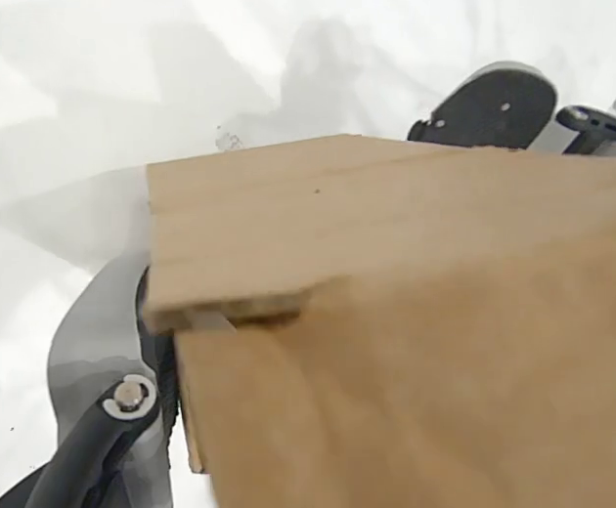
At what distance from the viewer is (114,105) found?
0.576ft

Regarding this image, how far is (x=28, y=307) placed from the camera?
17.2cm

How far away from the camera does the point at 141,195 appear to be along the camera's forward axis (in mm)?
194

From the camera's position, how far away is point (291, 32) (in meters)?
0.23

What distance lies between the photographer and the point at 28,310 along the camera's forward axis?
17.3 cm

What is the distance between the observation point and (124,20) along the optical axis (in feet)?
0.56

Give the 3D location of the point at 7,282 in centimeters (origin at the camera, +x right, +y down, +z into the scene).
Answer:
(-11.6, 1.0, 16.3)

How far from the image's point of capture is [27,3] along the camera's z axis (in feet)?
0.47

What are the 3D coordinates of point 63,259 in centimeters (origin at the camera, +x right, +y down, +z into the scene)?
(-9.9, 0.1, 17.8)

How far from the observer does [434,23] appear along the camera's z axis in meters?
0.29

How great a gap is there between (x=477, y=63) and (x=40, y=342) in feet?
1.01

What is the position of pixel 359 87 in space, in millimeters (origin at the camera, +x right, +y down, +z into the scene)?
(26, -88, 266)

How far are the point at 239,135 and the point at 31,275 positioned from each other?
0.11 m

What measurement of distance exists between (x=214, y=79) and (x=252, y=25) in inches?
1.13

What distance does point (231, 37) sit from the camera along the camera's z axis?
0.668 ft
